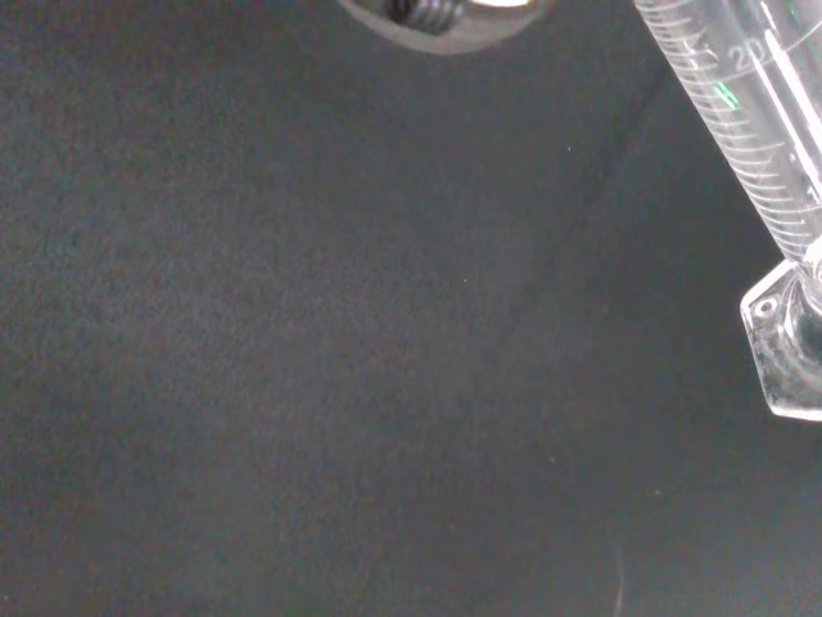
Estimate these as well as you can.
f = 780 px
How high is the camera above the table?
263 millimeters.

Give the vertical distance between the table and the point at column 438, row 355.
0 millimeters.

